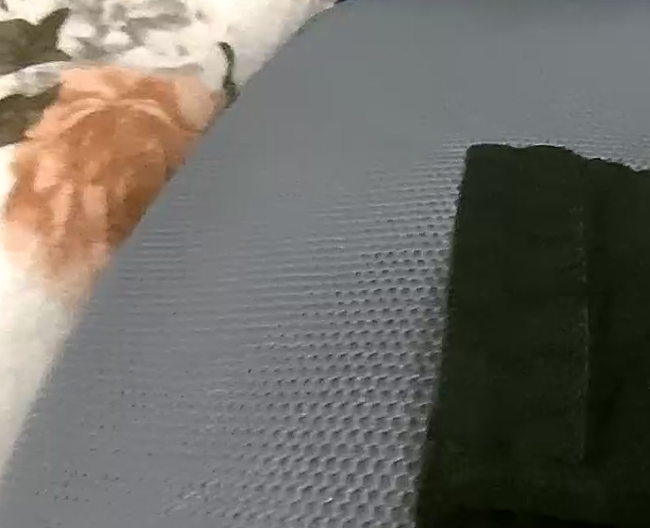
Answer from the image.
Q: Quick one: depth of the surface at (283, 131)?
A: It's 33.4 centimetres away.
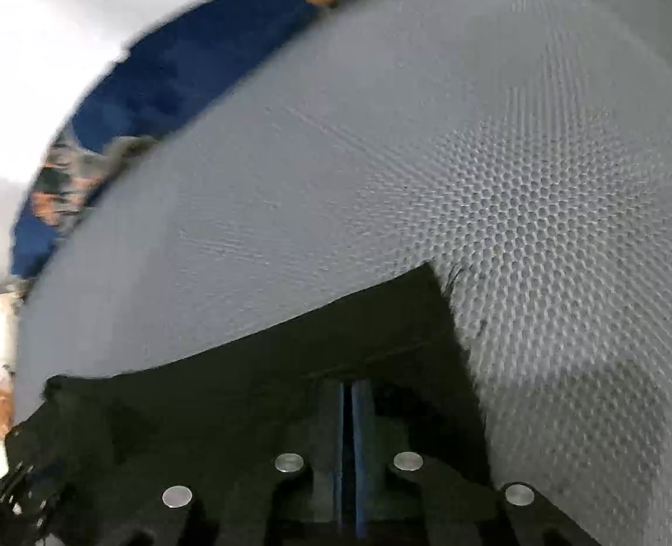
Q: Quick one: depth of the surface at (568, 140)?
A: It's 14.9 centimetres away.
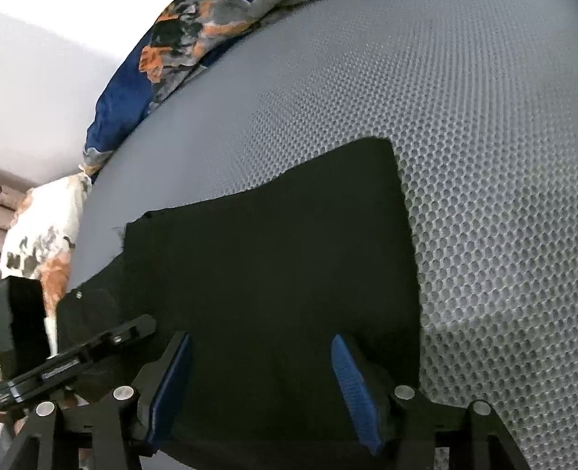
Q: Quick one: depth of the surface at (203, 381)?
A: It's 17.7 centimetres away.
